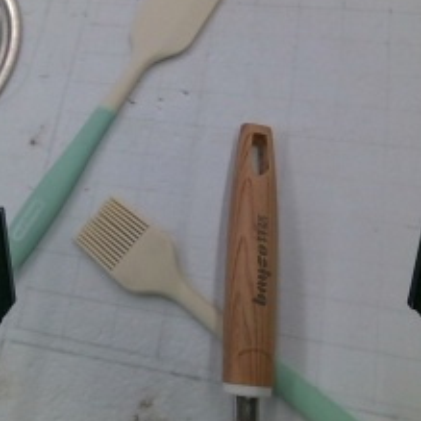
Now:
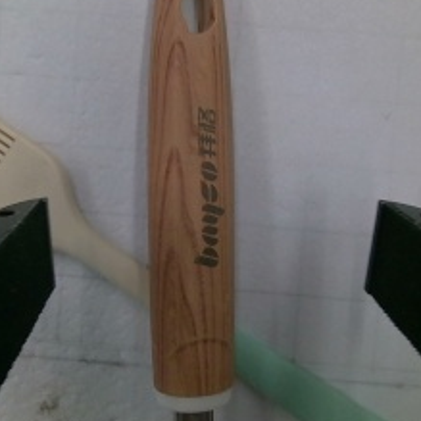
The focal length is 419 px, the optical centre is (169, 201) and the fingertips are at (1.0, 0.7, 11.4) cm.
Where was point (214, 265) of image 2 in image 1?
[263, 304]
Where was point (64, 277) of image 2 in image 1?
[166, 315]
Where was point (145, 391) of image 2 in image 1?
[212, 400]
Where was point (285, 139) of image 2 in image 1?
[311, 239]
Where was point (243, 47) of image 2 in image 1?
[285, 184]
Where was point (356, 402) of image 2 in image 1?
out of view
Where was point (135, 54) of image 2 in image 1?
[221, 184]
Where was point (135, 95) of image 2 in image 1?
[220, 207]
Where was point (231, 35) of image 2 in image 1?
[278, 177]
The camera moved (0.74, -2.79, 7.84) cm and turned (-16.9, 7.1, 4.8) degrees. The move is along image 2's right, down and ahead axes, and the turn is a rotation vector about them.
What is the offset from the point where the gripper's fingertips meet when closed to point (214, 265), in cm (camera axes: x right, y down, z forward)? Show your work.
Same point in image 1: (263, 304)
Lens distortion: small
Without the rotation = (263, 304) rotated by (16.9, -7.1, -4.8) degrees = (211, 172)
Parallax in y = 172 - 265 = -93 px
Pixels from centre = 172 - 201 = -29 px
Depth = (focal length · move down - pixels from centre · move ahead) / parallax = (419 · (-2.79) - (-29) · 7.84) / (-93) = (-1169.01 - (-227.36)) / (-93) = -941.65 / (-93) = 10.1 cm
Right of the camera = (x - centre x) · depth / focal length = (214 - 169) · 10.1 / 419 = 1.1 cm
Down from the camera = (y - centre y) · depth / focal length = (265 - 201) · 10.1 / 419 = 1.5 cm
From the fingertips = (right, down, depth) - fingertips = (1.1, 1.5, 10.1) - (1.0, 0.7, 11.4) = (0.1, 0.8, -1.3) cm
If I closed now, would that point be between the fingertips? yes
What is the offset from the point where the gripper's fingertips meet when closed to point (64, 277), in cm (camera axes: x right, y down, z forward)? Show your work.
Same point in image 1: (166, 315)
Lens distortion: small
Without the rotation = (166, 315) rotated by (16.9, -7.1, -4.8) degrees = (119, 191)
Parallax in y = 191 - 277 = -86 px
Pixels from centre = 191 - 201 = -10 px
Depth = (focal length · move down - pixels from centre · move ahead) / parallax = (419 · (-2.79) - (-10) · 7.84) / (-86) = (-1169.01 - (-78.4)) / (-86) = -1090.61 / (-86) = 12.7 cm
Right of the camera = (x - centre x) · depth / focal length = (64 - 169) · 12.7 / 419 = -3.2 cm
Down from the camera = (y - centre y) · depth / focal length = (277 - 201) · 12.7 / 419 = 2.3 cm
From the fingertips = (right, down, depth) - fingertips = (-3.2, 2.3, 12.7) - (1.0, 0.7, 11.4) = (-4.2, 1.6, 1.3) cm
If I closed now, would that point be between the fingertips? no
